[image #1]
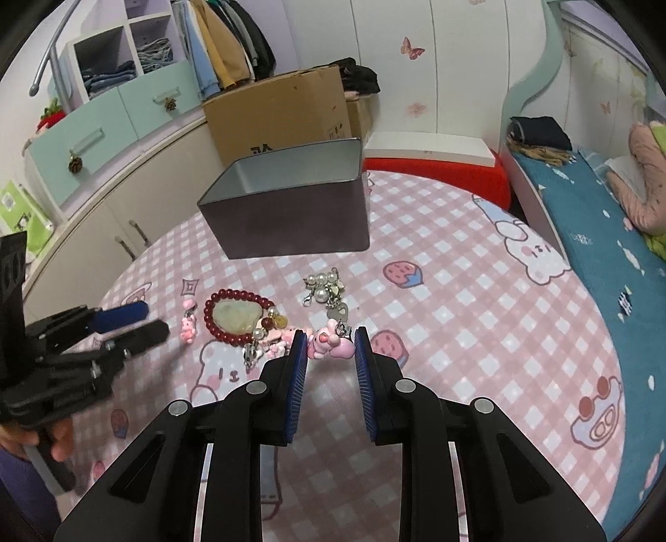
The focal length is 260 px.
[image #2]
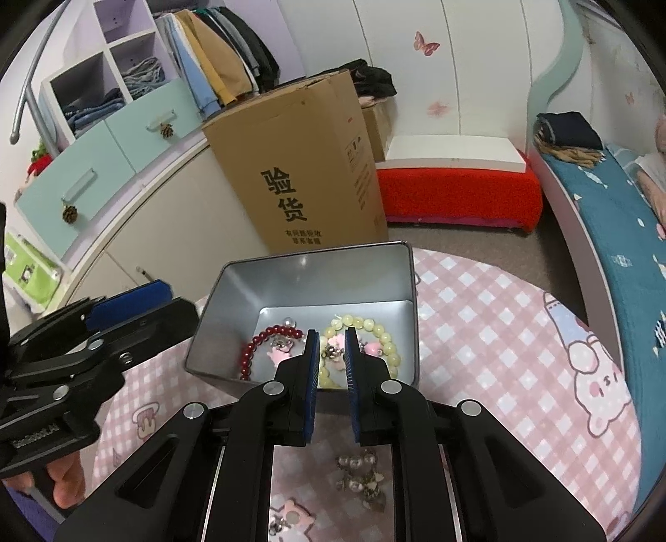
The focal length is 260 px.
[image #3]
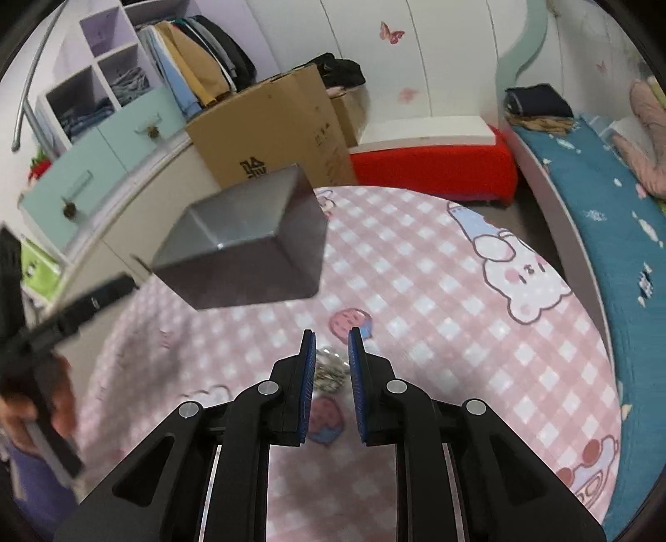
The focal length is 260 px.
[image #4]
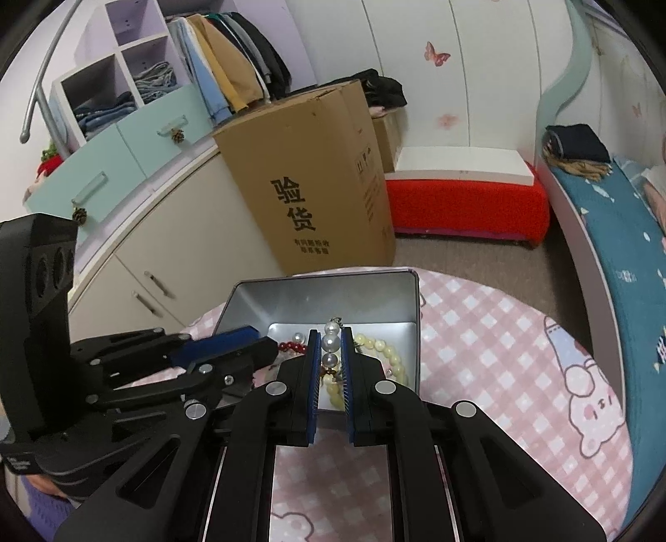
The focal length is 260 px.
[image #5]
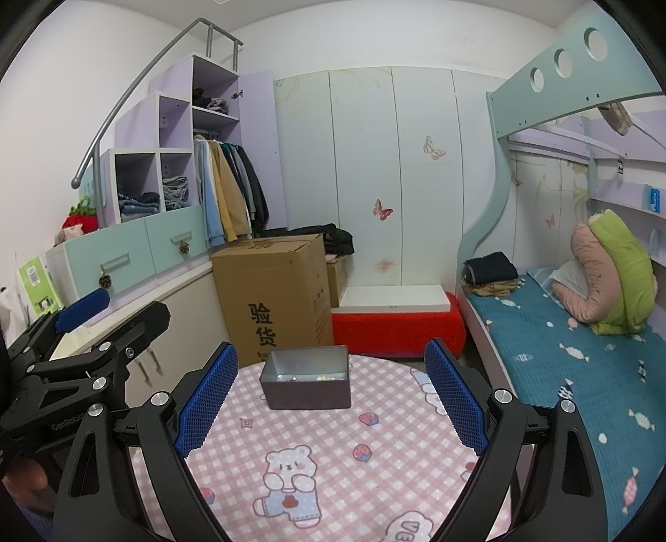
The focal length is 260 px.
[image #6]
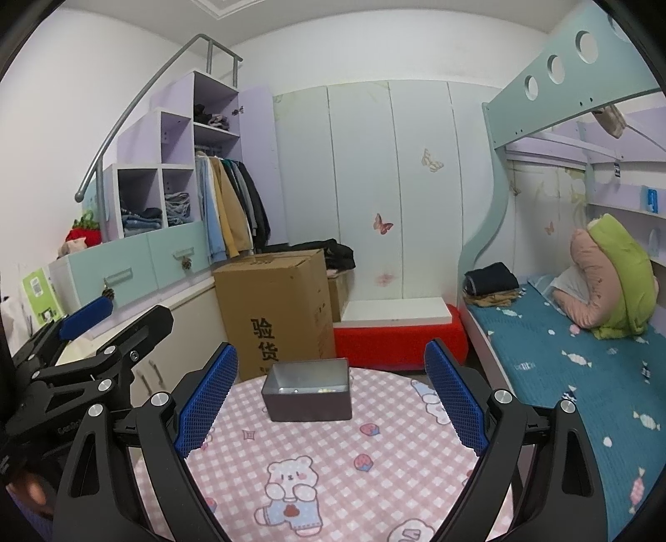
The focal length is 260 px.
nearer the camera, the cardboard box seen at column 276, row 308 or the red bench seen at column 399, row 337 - The cardboard box.
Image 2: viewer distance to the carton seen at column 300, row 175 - 757 mm.
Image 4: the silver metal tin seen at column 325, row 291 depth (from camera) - 197 mm.
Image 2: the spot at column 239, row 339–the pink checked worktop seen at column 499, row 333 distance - 211 mm.
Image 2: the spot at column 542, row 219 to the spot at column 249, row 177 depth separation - 163 mm.
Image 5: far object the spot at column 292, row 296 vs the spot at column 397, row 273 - The spot at column 397, row 273.
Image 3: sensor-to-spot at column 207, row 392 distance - 178 mm.
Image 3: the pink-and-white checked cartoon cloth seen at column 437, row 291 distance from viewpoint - 170 mm.
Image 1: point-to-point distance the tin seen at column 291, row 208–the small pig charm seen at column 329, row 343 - 118 mm.
